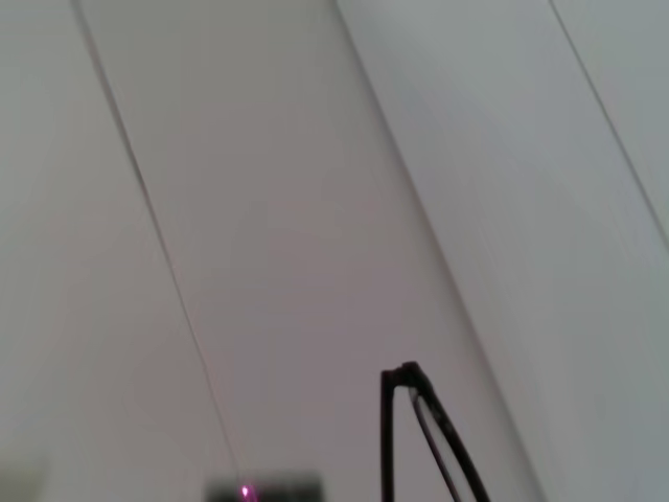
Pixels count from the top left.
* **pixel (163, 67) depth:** 81 cm.
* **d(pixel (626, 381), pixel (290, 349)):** 39 cm.
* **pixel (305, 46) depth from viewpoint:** 85 cm.
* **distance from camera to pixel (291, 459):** 78 cm.
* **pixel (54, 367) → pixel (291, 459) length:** 30 cm.
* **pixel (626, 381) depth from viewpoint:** 63 cm.
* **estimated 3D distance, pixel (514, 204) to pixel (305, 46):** 36 cm.
